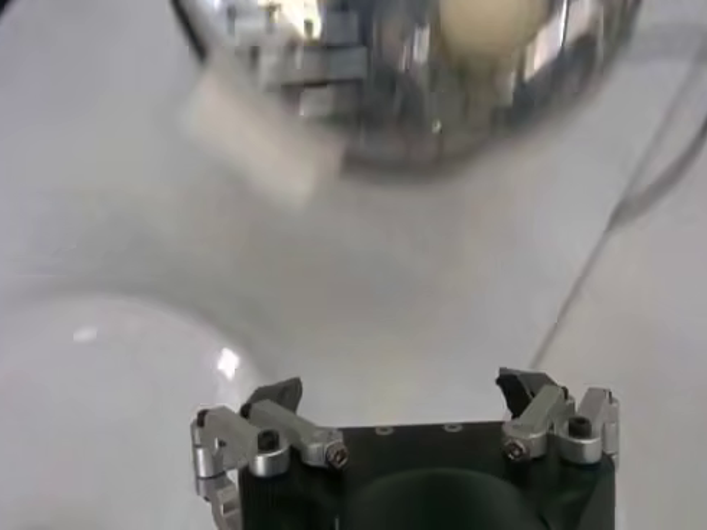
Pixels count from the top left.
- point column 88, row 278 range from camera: 42.2 centimetres
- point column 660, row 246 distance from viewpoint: 52.9 centimetres
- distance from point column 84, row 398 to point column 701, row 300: 67.0 centimetres
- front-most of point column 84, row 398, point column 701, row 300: Point column 84, row 398
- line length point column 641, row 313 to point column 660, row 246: 7.9 centimetres
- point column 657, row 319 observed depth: 53.8 centimetres
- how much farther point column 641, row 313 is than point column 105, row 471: 10.2 centimetres
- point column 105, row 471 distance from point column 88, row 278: 17.1 centimetres
